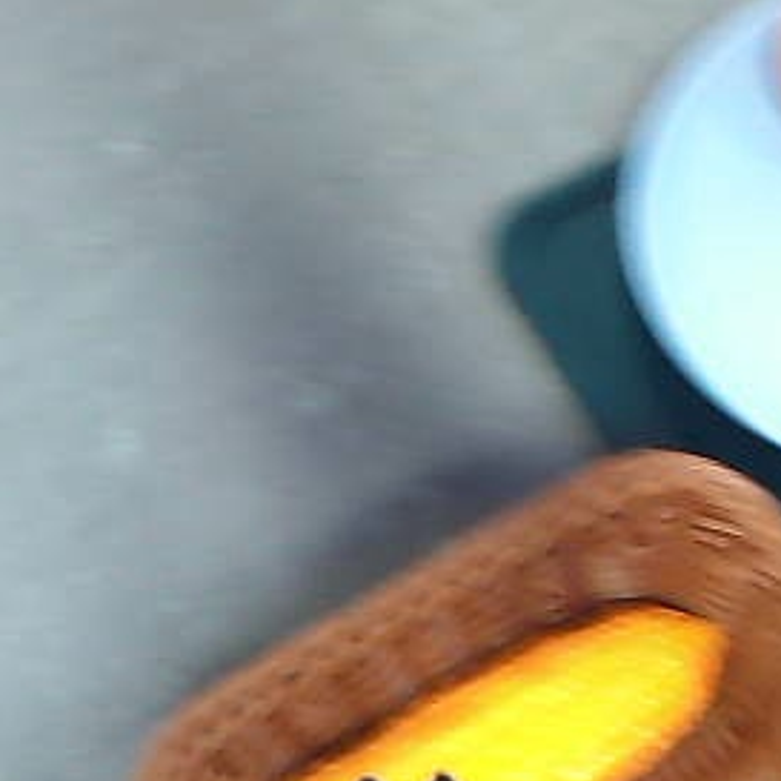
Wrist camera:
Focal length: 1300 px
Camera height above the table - 16.0 in.
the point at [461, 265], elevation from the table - 0.0 in.
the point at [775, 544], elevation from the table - 2.6 in.
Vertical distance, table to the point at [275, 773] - 1.6 in.
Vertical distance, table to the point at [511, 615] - 1.7 in.
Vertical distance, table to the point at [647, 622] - 1.8 in.
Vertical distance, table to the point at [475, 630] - 1.8 in.
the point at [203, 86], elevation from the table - 0.0 in.
